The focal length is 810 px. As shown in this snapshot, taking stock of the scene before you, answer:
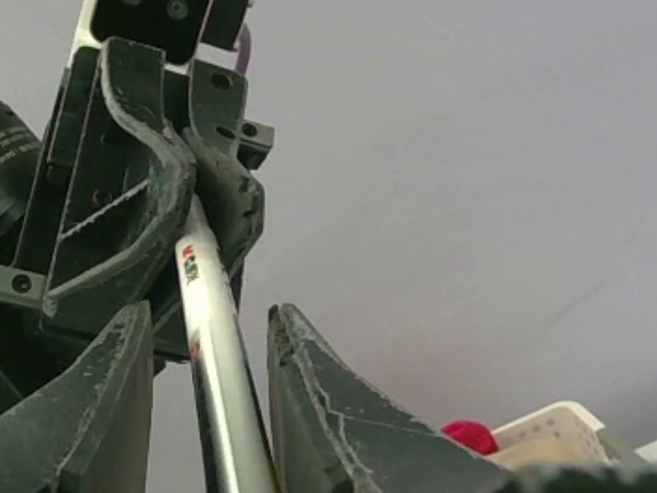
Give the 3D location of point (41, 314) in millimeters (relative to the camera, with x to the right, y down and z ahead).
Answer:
(-84, 20, 229)

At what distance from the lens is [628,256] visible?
866 mm

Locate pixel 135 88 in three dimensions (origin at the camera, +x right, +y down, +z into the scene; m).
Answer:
(-0.062, -0.050, 0.250)

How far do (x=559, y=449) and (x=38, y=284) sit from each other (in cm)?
63.5

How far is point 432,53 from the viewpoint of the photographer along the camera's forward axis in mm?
776

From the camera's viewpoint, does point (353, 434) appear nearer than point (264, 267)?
Yes

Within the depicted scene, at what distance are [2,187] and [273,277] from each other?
1.624 ft

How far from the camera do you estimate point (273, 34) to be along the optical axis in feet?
2.440

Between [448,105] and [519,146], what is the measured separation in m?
0.083

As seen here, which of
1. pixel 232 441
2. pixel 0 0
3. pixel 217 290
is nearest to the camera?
pixel 232 441

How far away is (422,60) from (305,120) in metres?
0.124

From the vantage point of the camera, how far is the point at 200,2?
0.301m

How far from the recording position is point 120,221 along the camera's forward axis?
9.02 inches

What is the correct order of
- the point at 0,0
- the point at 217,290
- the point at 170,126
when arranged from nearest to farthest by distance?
the point at 217,290 → the point at 170,126 → the point at 0,0

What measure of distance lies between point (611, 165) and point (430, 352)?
10.11 inches

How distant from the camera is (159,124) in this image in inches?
9.05

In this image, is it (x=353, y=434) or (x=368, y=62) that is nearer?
(x=353, y=434)

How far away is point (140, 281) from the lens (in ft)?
0.668

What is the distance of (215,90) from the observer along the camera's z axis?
0.270 metres

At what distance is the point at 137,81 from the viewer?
252 mm

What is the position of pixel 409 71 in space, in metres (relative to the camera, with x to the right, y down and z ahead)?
(0.074, -0.165, 0.776)

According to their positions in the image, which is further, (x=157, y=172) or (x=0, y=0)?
(x=0, y=0)

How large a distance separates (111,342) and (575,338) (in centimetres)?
81.6
